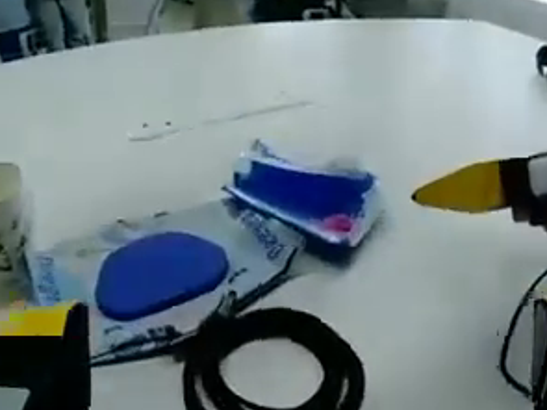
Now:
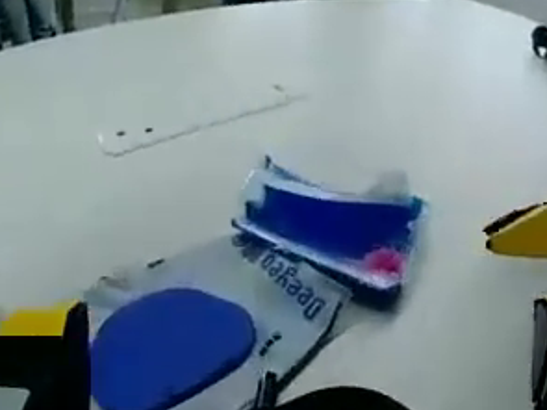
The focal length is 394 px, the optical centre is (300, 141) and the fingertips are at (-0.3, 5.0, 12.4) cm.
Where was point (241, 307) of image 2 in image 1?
[220, 247]
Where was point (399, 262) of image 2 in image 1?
[352, 224]
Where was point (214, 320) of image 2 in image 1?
[197, 255]
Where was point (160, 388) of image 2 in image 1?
[147, 298]
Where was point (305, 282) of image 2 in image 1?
[271, 232]
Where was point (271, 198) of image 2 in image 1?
[256, 171]
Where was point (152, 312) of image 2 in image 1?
[152, 247]
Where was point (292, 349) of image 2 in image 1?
[253, 279]
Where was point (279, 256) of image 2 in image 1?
[256, 214]
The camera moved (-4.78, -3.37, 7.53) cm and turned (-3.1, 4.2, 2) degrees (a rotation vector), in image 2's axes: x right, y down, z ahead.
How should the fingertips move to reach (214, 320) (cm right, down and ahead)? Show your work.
Same point in image 1: (197, 255)
Lens distortion: too large to triangulate
Depth by eye ~ 22.4 cm
Right of the camera ~ -5.4 cm
Down from the camera ~ 11.2 cm
Offset = (right, down, depth) - fingertips = (-5.4, 11.2, 22.4) - (-0.3, 5.0, 12.4) = (-5.1, 6.2, 10.0) cm
Would closing now pinch that exact spot? no
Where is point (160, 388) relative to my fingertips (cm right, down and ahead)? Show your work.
Same point in image 1: (147, 298)
Lens distortion: too large to triangulate
Depth by eye ~ 17.7 cm
Right of the camera ~ -7.8 cm
Down from the camera ~ 13.7 cm
Offset = (right, down, depth) - fingertips = (-7.8, 13.7, 17.7) - (-0.3, 5.0, 12.4) = (-7.5, 8.7, 5.3) cm
Would closing now pinch that exact spot? no
